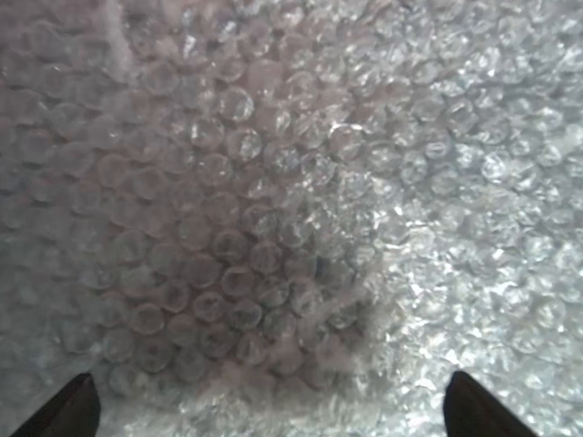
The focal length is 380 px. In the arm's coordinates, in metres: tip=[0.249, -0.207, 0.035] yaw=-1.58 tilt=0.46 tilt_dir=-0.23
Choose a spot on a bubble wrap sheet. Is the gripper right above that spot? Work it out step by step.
Bubble wrap sheet: at (355, 124)
Where the gripper would land: (262, 352)
Gap right in the picture: about 0.028 m
Gap up in the picture: about 0.065 m
Picture right, in the arm's axes = (cos(yaw), sin(yaw)) = (cos(-1.58), sin(-1.58)) = (-0.009, -1.000)
Picture up, in the arm's axes = (-sin(yaw), cos(yaw)) = (1.000, -0.009)
Move = gap right * picture right + gap up * picture up = 0.028 * (-0.009, -1.000) + 0.065 * (1.000, -0.009) = (0.065, -0.029) m
New position = tip + move = (0.249, -0.207) + (0.065, -0.029) = (0.314, -0.236) m
Length of the move = sqrt(0.065^2 + (-0.029)^2) = 0.071 m
Lined up (within 0.02 m)? 0.071 >= 0.02, so no
